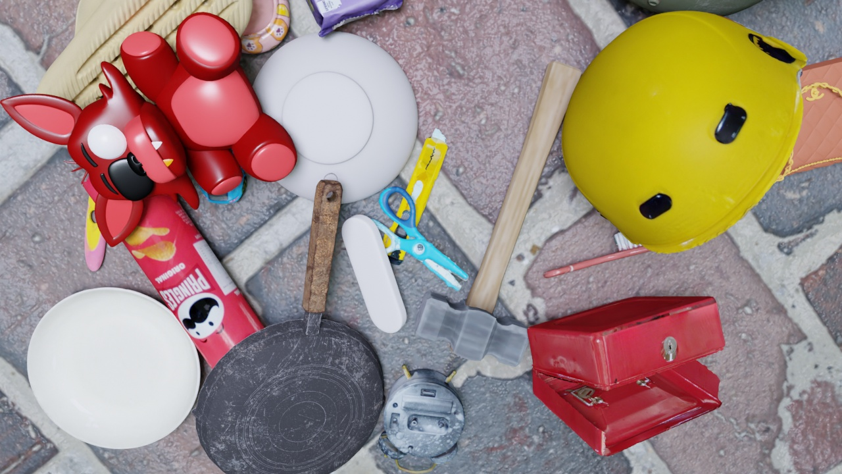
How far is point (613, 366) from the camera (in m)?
0.545
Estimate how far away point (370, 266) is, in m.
0.643
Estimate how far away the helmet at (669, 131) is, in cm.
53.4
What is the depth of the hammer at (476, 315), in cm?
64.2
